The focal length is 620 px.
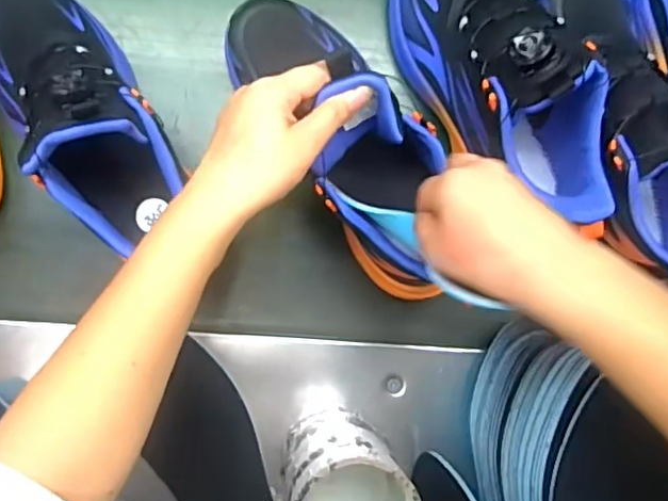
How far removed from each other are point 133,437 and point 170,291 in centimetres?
8.0

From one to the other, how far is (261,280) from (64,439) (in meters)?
0.233

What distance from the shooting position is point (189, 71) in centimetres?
50.6

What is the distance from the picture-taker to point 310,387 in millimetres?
579

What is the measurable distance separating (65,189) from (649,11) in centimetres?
47.4

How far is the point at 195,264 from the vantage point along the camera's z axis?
1.068 ft

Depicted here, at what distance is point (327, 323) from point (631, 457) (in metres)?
0.243

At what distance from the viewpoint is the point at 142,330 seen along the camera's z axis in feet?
1.006

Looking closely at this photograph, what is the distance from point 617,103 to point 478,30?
0.362 feet

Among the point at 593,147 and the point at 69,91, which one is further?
the point at 593,147

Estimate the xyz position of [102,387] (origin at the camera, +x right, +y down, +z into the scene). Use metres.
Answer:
(-0.115, 0.067, 0.299)

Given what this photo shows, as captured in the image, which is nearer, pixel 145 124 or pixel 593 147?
pixel 145 124

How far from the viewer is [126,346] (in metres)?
0.303

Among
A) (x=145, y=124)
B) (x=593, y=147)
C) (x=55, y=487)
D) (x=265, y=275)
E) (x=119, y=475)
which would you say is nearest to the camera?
(x=55, y=487)

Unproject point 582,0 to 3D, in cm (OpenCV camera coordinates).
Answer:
(18.5, -18.8, 47.7)

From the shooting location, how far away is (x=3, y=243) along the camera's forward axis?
50.4 centimetres

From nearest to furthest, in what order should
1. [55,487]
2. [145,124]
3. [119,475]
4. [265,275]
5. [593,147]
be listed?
[55,487] → [119,475] → [145,124] → [593,147] → [265,275]

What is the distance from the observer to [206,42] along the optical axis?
510 mm

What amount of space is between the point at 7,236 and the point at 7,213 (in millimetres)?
21

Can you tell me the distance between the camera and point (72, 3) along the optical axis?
17.67 inches

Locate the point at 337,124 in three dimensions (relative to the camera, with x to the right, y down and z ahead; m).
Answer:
(0.001, -0.074, 0.365)

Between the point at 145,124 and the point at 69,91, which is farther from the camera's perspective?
the point at 145,124

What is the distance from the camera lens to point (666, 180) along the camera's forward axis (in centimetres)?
51.3
